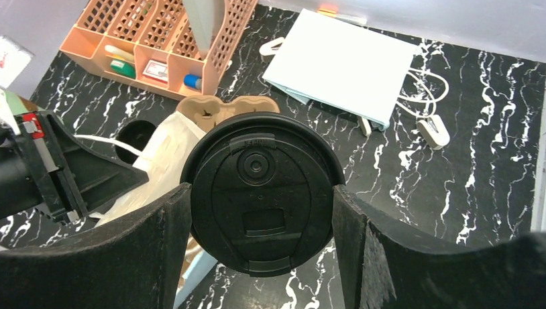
Query: When you look at this picture and think about how far things are from the camera, which would you say is nearer, point (280, 191) or point (329, 253)?
Result: It's point (280, 191).
Query: How far is point (255, 283) beyond point (385, 249) as seen from the camera? A rough figure will do.
Result: The gap is 455 millimeters.
Query: how far is it point (72, 154) to point (306, 252)
A rough figure will do.
Result: It comes to 238 millimeters.
Query: what is distance of point (306, 252) to the camera
A rough figure will do.
Result: About 149 millimeters.
Query: Point (72, 154) is how far from the camera? A rough figure will do.
Result: 266 millimeters from the camera.
